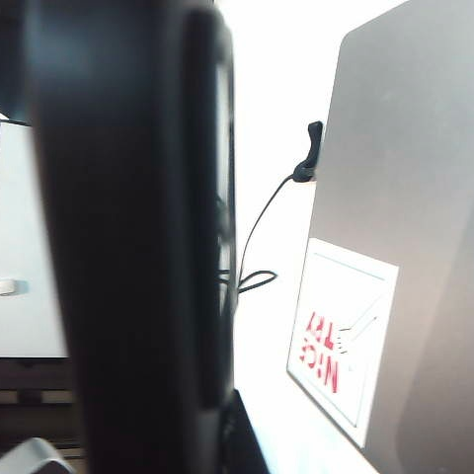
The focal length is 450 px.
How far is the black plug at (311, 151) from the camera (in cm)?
33.8
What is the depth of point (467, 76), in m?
0.184
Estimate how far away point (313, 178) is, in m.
0.342
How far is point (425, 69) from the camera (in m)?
0.209
